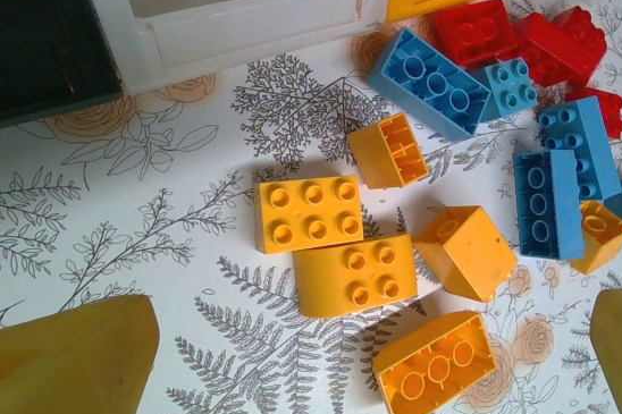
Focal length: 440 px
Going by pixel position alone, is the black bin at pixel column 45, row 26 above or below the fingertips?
above
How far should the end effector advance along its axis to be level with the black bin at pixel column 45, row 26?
about 7.3 cm
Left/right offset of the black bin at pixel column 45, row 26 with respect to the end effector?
left 10.5 cm
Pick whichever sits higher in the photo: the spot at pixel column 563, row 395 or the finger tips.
the finger tips
